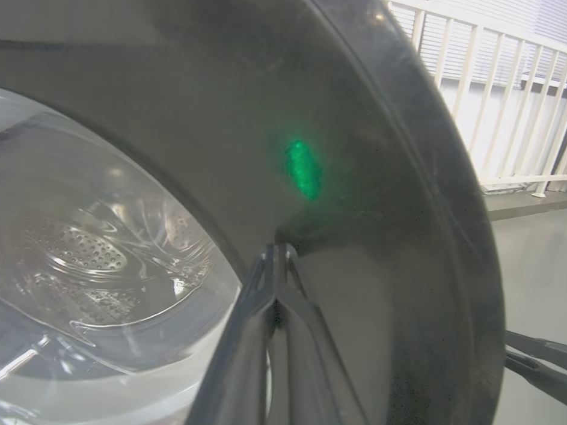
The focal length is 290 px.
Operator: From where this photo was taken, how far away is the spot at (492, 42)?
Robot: About 1.35 meters.
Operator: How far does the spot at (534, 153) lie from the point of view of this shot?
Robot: 1.76 meters.
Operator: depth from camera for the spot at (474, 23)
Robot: About 1.24 meters from the camera.
